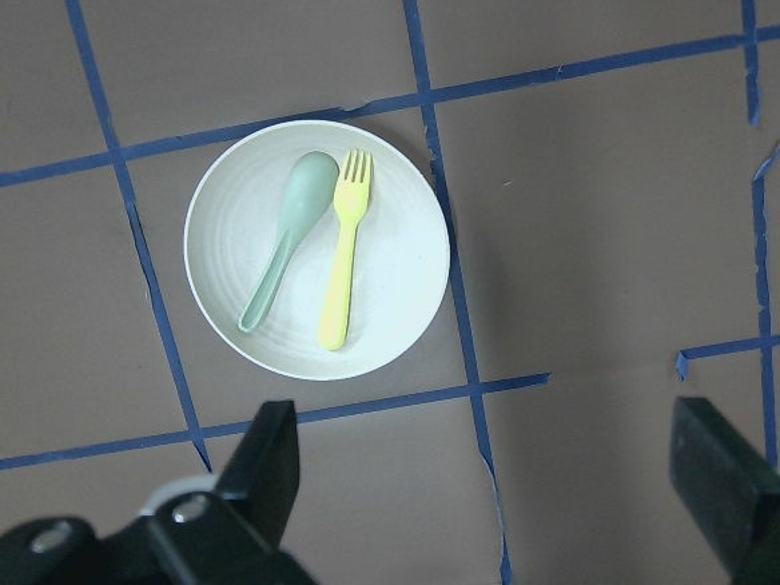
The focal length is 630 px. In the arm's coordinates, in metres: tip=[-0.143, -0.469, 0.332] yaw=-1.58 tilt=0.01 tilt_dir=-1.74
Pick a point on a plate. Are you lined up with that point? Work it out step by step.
Plate: at (401, 265)
Going straight down, the gripper lands at: (457, 223)
Gap right in the image ≈ -0.045 m
Gap up in the image ≈ -0.031 m
Image right, in the arm's axes = (cos(yaw), sin(yaw)) = (cos(-1.58), sin(-1.58)) = (-0.009, -1.000)
Image up, in the arm's axes = (-sin(yaw), cos(yaw)) = (1.000, -0.009)
Move = gap right × image right + gap up × image up = -0.045 × (-0.009, -1.000) + (-0.031) × (1.000, -0.009) = (-0.031, 0.045) m
New position = tip + move = (-0.143, -0.469) + (-0.031, 0.045) = (-0.174, -0.424) m
Distance to move = √((-0.031)² + 0.045²) = 0.055 m
Lined up (within 0.02 m)? 0.055 ≥ 0.02, so no
